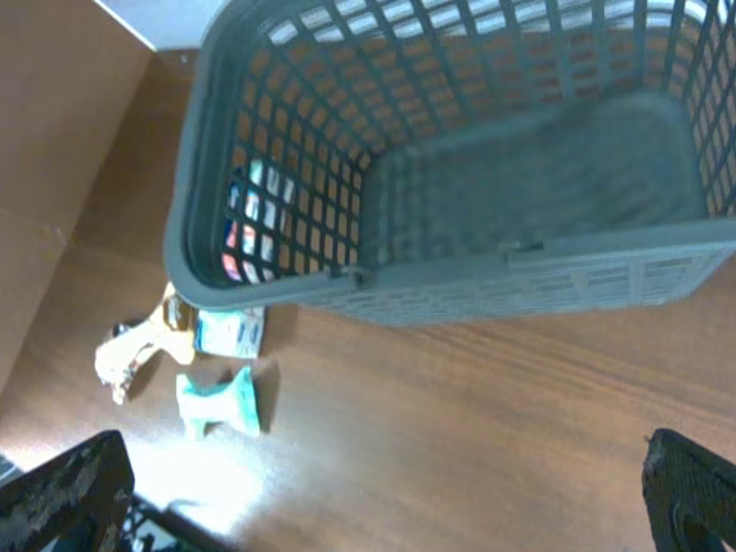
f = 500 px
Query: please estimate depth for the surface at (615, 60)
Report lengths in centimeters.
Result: About 46.5cm from the camera.
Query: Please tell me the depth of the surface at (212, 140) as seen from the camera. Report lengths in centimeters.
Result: That's 42.2cm.
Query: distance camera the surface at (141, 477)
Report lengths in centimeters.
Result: Close to 70.3cm.
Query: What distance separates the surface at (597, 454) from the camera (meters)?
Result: It's about 0.453m away.
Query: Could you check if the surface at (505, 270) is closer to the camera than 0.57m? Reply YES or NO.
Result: YES
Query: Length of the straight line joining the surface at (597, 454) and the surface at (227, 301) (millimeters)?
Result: Approximately 361mm.
